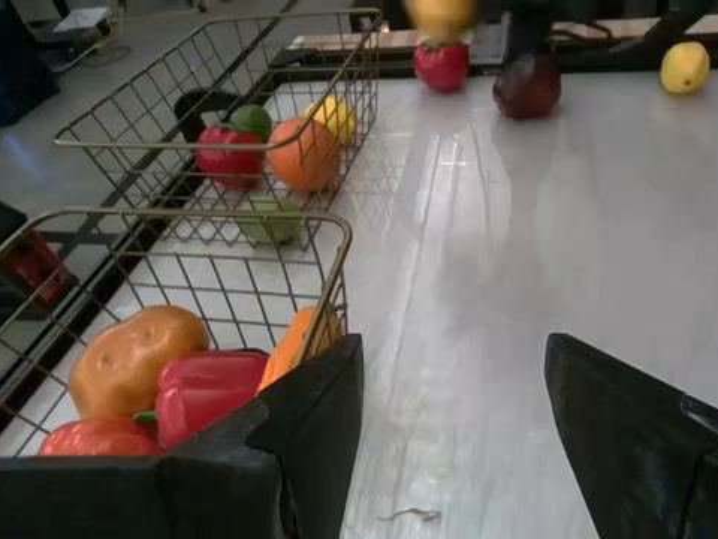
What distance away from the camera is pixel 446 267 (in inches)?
16.08

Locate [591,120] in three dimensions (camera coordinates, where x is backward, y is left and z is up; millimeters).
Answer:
(-525, -264, 169)

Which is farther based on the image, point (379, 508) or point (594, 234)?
point (594, 234)

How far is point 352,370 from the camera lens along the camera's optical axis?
3.54 inches

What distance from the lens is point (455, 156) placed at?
1.712 ft

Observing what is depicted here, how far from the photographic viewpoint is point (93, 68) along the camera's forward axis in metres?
3.40

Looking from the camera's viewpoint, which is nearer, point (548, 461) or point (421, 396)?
point (548, 461)

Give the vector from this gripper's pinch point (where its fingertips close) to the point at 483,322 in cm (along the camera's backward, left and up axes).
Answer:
(-25.2, -7.3, -2.0)

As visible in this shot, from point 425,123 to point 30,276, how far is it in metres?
1.52

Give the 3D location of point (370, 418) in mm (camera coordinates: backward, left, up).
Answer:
(-324, -8, -100)

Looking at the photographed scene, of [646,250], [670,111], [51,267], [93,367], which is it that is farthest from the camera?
[51,267]

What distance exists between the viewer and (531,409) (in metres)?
0.30

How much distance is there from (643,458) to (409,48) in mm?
746

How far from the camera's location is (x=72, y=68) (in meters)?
3.44

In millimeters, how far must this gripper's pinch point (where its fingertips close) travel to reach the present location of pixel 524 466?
212

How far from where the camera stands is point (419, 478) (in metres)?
0.29

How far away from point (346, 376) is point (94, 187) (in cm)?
250.6

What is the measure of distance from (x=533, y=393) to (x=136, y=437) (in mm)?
240

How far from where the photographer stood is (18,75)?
2962 mm

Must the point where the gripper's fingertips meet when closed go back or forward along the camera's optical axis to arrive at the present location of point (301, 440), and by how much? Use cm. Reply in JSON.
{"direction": "back", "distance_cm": 4.2}

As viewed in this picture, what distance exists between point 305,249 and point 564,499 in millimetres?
299

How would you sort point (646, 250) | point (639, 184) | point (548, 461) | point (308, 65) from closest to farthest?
point (548, 461) < point (646, 250) < point (639, 184) < point (308, 65)

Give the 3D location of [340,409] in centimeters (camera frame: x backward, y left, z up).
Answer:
(-8.3, 0.3, -2.4)

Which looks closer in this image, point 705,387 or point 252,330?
point 705,387

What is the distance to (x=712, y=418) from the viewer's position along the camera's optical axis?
0.06 meters

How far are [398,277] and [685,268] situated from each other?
230 mm

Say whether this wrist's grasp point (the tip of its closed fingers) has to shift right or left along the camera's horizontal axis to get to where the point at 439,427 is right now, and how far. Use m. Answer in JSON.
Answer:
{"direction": "right", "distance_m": 0.030}
